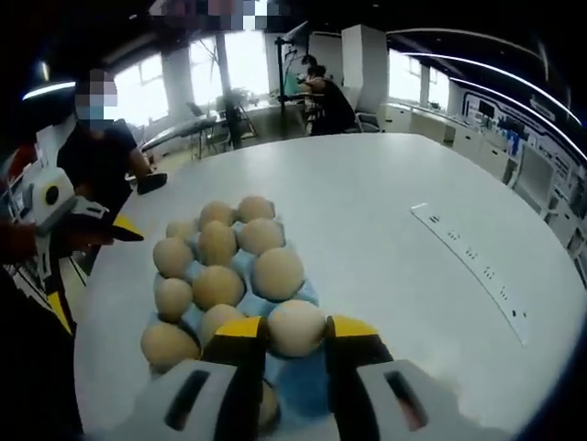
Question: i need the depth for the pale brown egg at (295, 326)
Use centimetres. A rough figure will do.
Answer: The camera is 10 cm from the pale brown egg at (295, 326).

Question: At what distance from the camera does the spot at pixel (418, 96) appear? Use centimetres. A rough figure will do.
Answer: Approximately 361 cm.

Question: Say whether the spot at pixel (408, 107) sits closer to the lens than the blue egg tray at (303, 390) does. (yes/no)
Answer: no

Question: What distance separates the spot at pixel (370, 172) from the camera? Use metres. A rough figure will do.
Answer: Estimated at 0.38 m.

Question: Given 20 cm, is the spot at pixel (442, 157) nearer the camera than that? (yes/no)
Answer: no

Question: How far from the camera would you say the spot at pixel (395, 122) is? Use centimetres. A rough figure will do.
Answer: I'd estimate 246 cm.

